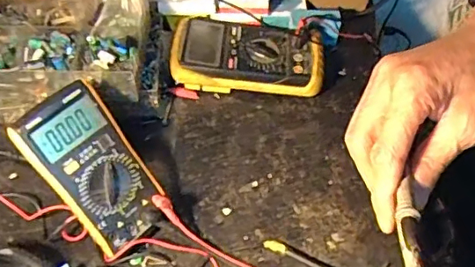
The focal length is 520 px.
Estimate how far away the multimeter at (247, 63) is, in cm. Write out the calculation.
Endpoints: (169, 52), (325, 67)
Actual size: about 20.1 cm
Size in pixels = sqrt((325 - 169)^2 + (67 - 52)^2) = 157 px
Depth = focal length * actual size / size in pixels = 520 * 20.1 / 157 = 66.6 cm
